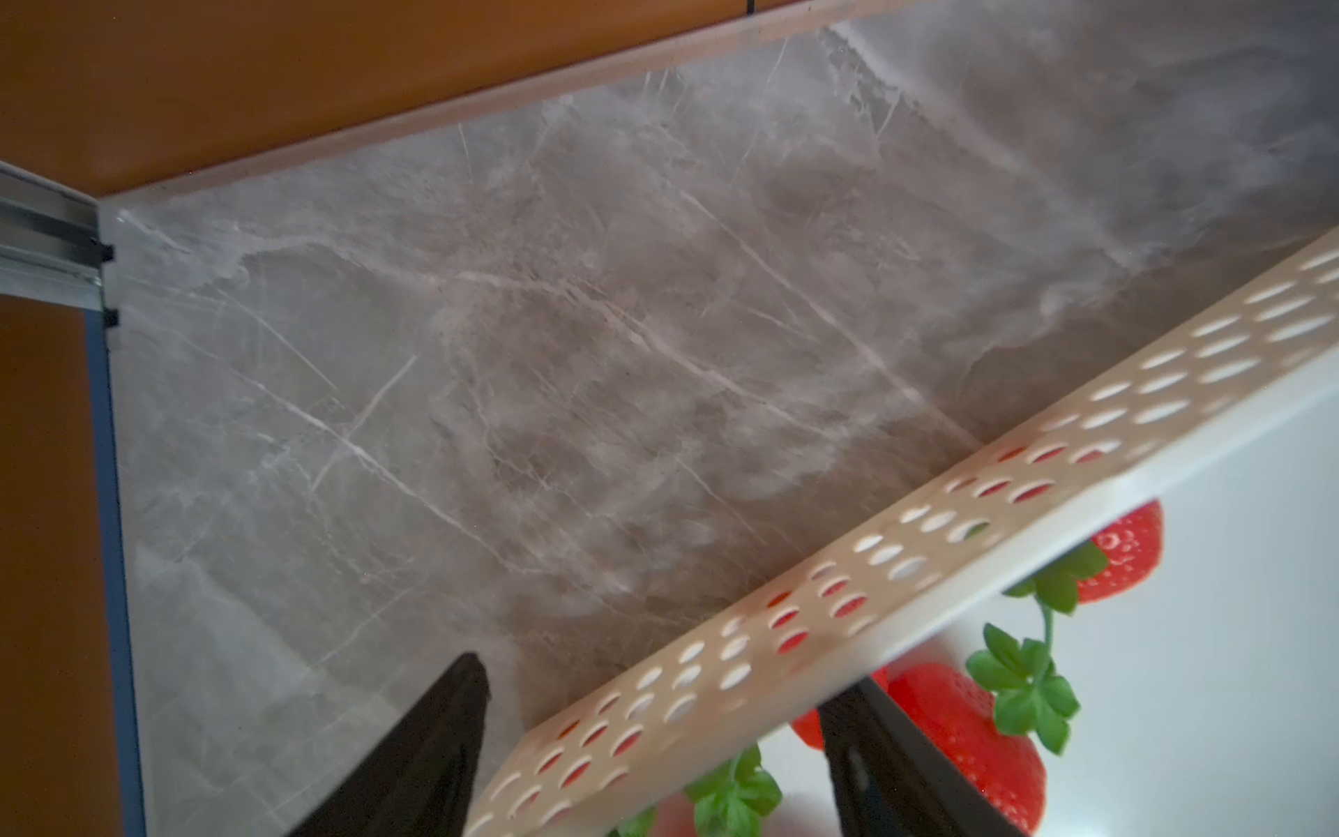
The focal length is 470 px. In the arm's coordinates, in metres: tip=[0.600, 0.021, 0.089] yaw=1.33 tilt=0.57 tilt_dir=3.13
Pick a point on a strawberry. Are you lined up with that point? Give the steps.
Strawberry: pixel (963, 732)
Spot straight below the gripper: (686, 586)
Gap right in the image ≈ 0.077 m
Gap up in the image ≈ -0.028 m
Image right, in the arm's axes = (cos(yaw), sin(yaw)) = (cos(1.33), sin(1.33)) = (0.238, 0.971)
Image up, in the arm's axes = (-sin(yaw), cos(yaw)) = (-0.971, 0.238)
Move = gap right × image right + gap up × image up = 0.077 × (0.238, 0.971) + (-0.028) × (-0.971, 0.238) = (0.046, 0.068) m
Target = tip + move = (0.600, 0.021) + (0.046, 0.068) = (0.646, 0.089) m
Length of the move = √(0.046² + 0.068²) = 0.082 m
Lined up (within 0.02 m)? 0.082 ≥ 0.02, so no
